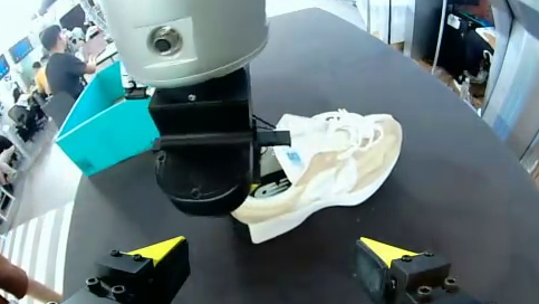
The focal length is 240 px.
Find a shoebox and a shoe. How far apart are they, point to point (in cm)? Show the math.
Shoebox: pixel (108, 129), depth ≈ 41.8 cm
Shoe: pixel (340, 157), depth ≈ 28.0 cm
Offset across the image ≈ 44.0 cm
Depth offset = 41.8 - 28.0 = 13.8 cm
Distance = √(offset across the image² + depth offset²) = √(44.0² + 13.8²) = 46.1 cm
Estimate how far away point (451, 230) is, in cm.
25.6
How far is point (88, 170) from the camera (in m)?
0.467
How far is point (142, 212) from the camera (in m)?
0.381
